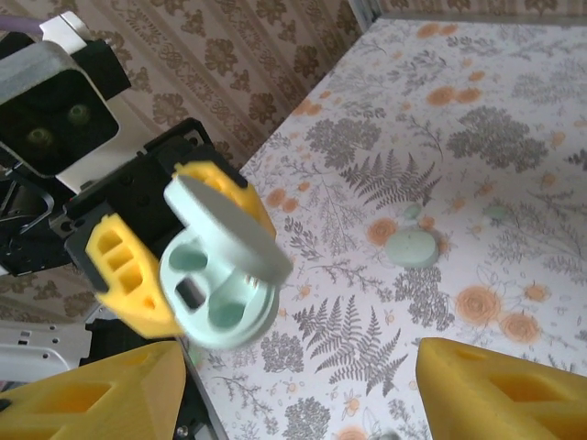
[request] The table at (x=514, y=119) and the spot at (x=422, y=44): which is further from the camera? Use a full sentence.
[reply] When the table at (x=514, y=119) and the spot at (x=422, y=44) are compared by camera distance, the farther is the spot at (x=422, y=44).
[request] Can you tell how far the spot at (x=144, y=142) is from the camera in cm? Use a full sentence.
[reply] Looking through the camera, the spot at (x=144, y=142) is about 20.1 centimetres away.
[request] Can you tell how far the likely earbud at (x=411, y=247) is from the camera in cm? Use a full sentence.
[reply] The distance between the lens and the likely earbud at (x=411, y=247) is 40.6 centimetres.
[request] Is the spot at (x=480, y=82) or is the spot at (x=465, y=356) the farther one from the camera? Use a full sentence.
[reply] Checking the spot at (x=480, y=82) against the spot at (x=465, y=356), the farther from the camera turns out to be the spot at (x=480, y=82).
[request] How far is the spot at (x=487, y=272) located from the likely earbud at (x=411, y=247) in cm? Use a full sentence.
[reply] As the crow flies, the spot at (x=487, y=272) to the likely earbud at (x=411, y=247) is 8.1 centimetres.
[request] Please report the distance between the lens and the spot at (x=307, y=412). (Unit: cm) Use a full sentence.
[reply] The camera's distance to the spot at (x=307, y=412) comes out to 40.2 centimetres.
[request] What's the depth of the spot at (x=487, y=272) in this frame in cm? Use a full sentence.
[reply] The camera's distance to the spot at (x=487, y=272) comes out to 37.7 centimetres.
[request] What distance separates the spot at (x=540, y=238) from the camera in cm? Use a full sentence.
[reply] The spot at (x=540, y=238) is at a depth of 36.6 centimetres.
